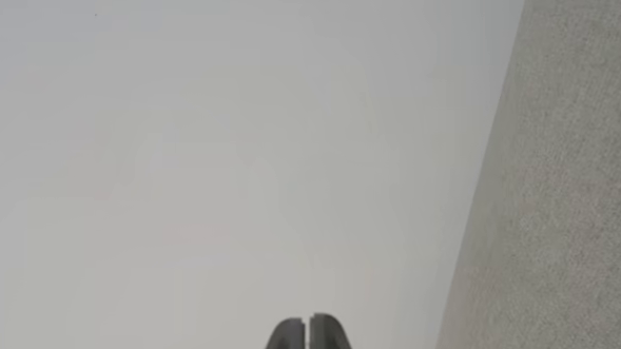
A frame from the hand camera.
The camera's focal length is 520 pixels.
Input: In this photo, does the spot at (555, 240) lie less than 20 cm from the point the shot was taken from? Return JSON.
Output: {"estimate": false}
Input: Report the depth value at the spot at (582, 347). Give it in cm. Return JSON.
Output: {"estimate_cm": 23.3}
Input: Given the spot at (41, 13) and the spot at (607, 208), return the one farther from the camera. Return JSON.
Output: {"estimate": "spot at (41, 13)"}
